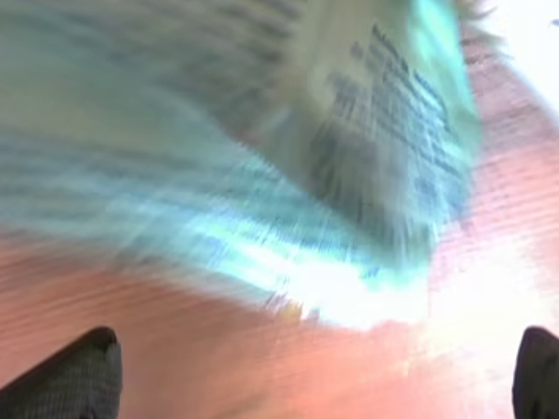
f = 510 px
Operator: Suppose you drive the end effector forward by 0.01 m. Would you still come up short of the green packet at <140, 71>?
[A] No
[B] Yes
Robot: B
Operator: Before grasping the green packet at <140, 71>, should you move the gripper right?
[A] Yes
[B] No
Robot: B
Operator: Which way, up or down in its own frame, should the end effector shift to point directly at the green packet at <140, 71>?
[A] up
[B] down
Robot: A
